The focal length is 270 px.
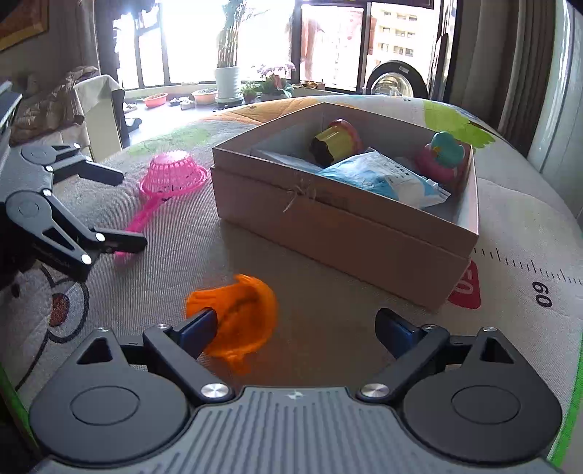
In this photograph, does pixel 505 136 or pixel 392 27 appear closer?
pixel 505 136

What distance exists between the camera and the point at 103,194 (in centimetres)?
26.8

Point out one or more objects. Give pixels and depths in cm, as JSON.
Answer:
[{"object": "cup toy", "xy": [333, 140], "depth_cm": 28.8}, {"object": "blue packet", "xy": [383, 179], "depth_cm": 20.7}, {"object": "orange toy shell", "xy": [237, 323], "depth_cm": 12.7}, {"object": "duck toy", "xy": [445, 153], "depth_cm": 23.7}, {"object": "open pink box", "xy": [346, 222], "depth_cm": 16.6}]

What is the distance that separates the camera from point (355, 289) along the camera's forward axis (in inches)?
7.19

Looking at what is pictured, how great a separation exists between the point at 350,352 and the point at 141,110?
3.677 meters

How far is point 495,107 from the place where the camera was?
0.547 metres

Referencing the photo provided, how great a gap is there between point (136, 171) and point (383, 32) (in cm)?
256.4

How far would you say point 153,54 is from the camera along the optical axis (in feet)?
8.802

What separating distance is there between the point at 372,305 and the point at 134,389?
15.3 cm

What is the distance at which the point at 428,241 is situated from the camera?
5.61 inches

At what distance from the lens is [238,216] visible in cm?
22.0

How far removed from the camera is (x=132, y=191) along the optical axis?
0.895ft

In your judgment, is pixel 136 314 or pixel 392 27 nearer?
pixel 136 314

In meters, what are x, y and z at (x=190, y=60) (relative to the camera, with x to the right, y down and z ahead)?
(-1.340, -2.354, 2.651)

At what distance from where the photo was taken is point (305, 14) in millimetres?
1948

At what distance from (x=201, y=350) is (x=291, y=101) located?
52.6 cm

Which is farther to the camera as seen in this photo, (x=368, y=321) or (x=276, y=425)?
(x=368, y=321)

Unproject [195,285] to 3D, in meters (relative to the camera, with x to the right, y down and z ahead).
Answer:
(-0.071, 0.028, 0.183)
